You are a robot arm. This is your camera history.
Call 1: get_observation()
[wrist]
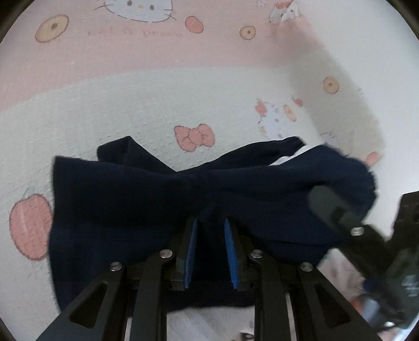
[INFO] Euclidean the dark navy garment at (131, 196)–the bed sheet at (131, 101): 4.7in
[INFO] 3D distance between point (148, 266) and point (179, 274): 0.6in
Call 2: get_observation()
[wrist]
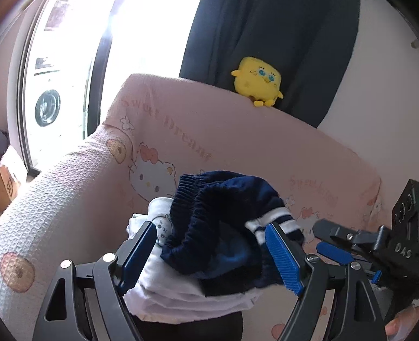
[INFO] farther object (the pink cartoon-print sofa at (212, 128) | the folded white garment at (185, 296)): The pink cartoon-print sofa
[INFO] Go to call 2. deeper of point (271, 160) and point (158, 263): Point (271, 160)
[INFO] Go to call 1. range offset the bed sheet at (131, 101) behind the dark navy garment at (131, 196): 2.3in
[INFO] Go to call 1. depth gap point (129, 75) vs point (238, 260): 4.2in
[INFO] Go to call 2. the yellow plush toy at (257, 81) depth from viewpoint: 18.5in
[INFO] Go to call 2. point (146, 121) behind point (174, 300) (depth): 12.6in
